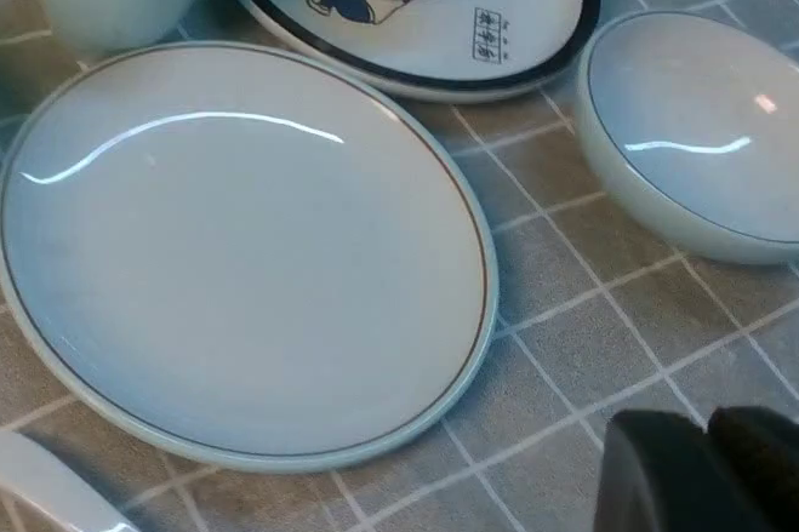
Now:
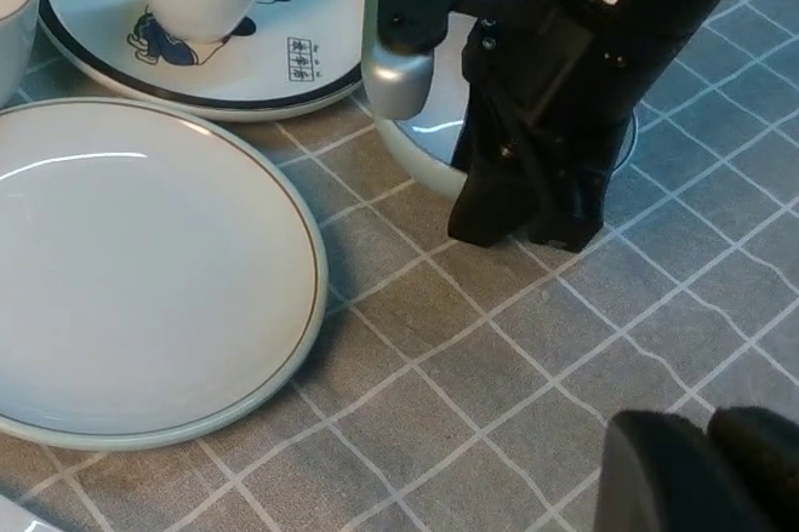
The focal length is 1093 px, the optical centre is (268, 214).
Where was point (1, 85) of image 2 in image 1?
[164, 18]
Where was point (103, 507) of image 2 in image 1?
[215, 530]
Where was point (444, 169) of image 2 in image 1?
[653, 193]
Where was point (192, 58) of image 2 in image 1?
[368, 15]
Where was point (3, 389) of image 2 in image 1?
[122, 374]
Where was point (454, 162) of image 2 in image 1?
[663, 193]
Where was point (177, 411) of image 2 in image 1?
[313, 434]
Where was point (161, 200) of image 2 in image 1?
[319, 177]
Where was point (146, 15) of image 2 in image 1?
out of view
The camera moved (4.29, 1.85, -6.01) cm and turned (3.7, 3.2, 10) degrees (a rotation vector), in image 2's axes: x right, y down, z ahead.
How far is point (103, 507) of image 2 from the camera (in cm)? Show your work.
Same point in image 1: (215, 530)
Lens distortion: small
With the camera's turn undone = (215, 530) rotated by (-3.7, -3.2, -10) degrees = (215, 619)
Shift in x = 215 - 103 = 112 px
Pixels from centre = 215 - 268 = -53 px
Depth = (focal length · move right - pixels from centre · move ahead) / shift = (1093 · 4.29 - (-53) · (-6.01)) / 112 = (4688.97 - 318.53) / 112 = 4370.44 / 112 = 39.0 cm
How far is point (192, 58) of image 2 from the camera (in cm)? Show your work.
Same point in image 1: (368, 15)
Lens distortion: small
With the camera's turn undone = (368, 15) rotated by (-3.7, -3.2, -10) degrees = (277, 78)
Shift in x = 277 - 192 = 85 px
Pixels from centre = 277 - 268 = 9 px
Depth = (focal length · move right - pixels from centre · move ahead) / shift = (1093 · 4.29 - 9 · (-6.01)) / 85 = (4688.97 - (-54.09)) / 85 = 4743.06 / 85 = 55.8 cm
